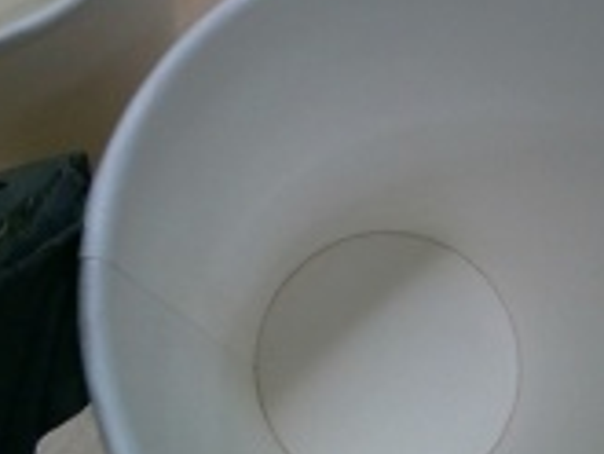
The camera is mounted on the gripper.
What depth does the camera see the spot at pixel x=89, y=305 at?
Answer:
8.1 cm.
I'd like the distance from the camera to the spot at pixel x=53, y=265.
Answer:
8.0 cm.
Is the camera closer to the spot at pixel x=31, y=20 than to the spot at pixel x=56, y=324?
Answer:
No.
